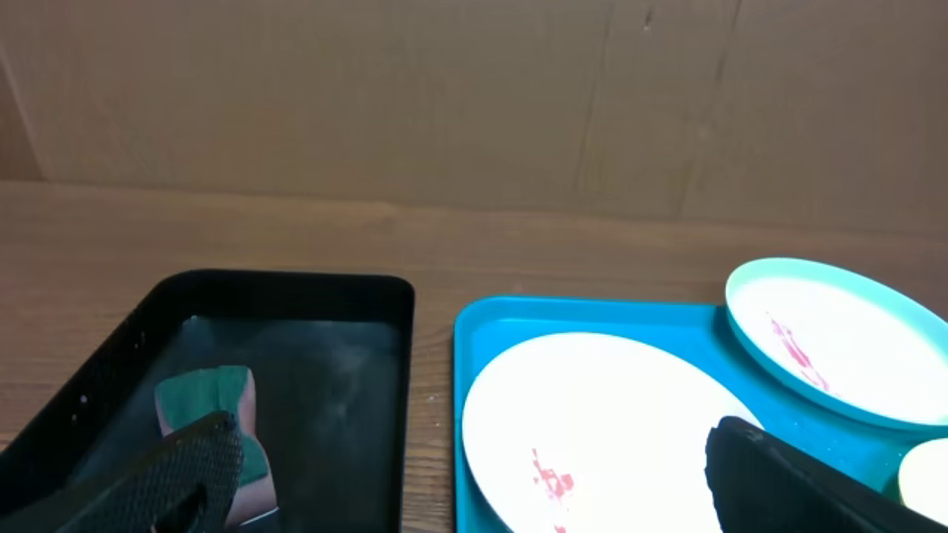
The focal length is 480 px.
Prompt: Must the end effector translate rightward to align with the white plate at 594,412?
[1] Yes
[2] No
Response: 1

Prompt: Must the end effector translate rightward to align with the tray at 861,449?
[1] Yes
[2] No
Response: 1

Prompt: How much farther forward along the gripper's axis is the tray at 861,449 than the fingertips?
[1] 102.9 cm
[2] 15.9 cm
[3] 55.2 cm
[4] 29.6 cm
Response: 2

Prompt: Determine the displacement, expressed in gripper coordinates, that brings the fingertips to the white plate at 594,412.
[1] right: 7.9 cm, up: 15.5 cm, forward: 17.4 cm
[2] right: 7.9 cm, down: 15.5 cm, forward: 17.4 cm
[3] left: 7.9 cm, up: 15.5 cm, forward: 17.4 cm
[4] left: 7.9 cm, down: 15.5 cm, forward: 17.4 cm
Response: 2

